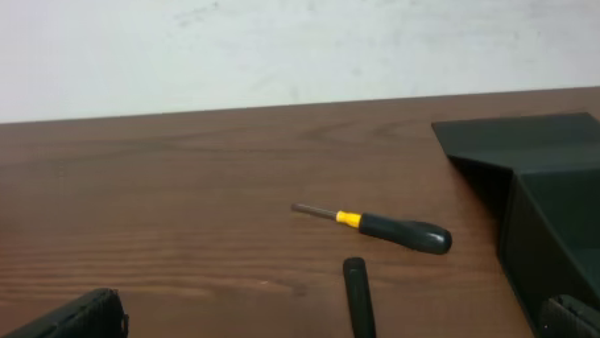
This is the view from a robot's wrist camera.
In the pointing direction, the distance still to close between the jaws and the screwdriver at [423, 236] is 8.4 inches.
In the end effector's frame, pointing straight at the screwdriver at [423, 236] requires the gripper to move down.
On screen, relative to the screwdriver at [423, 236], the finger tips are lower.
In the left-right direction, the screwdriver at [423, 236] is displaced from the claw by 2.8 inches right.
